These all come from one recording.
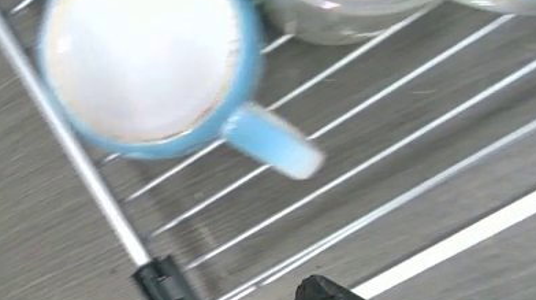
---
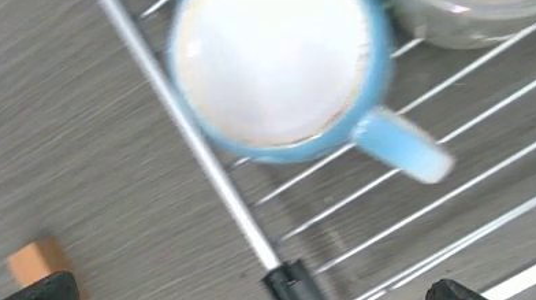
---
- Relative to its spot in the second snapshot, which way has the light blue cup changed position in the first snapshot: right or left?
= left
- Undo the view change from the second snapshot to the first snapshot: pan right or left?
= left
